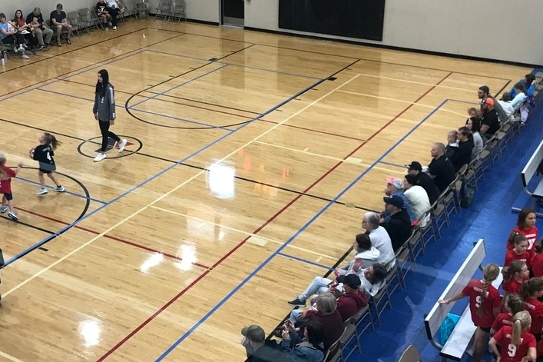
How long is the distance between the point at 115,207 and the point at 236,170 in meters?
2.49

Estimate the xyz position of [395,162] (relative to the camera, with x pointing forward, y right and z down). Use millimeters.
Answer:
(13544, 2405, -362)

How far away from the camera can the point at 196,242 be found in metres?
10.7

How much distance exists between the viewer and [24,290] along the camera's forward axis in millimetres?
9517

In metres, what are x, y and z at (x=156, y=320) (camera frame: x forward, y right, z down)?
(8.98, -1.48, 1.78)

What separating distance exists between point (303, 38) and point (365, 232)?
14.6 meters

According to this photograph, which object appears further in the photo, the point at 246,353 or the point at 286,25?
the point at 286,25

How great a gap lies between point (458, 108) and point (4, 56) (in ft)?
41.8

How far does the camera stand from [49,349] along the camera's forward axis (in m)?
8.43

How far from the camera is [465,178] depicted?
11887 millimetres

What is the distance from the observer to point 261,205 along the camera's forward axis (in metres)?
11.9

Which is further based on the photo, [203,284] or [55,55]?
[55,55]

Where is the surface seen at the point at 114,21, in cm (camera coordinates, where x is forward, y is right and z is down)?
(2389, -547, -552)

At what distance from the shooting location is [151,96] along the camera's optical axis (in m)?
17.0

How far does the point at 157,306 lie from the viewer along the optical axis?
925cm

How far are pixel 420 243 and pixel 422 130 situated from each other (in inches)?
203

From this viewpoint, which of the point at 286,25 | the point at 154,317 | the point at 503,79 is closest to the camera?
the point at 154,317

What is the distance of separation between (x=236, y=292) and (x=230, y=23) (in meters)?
16.5

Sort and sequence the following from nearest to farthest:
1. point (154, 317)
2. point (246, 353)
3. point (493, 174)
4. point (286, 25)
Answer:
point (246, 353) < point (154, 317) < point (493, 174) < point (286, 25)

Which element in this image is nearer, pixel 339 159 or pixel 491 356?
pixel 491 356

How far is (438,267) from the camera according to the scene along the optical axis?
10203 mm

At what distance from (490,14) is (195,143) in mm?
10436

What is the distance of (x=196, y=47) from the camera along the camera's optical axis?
71.0 ft
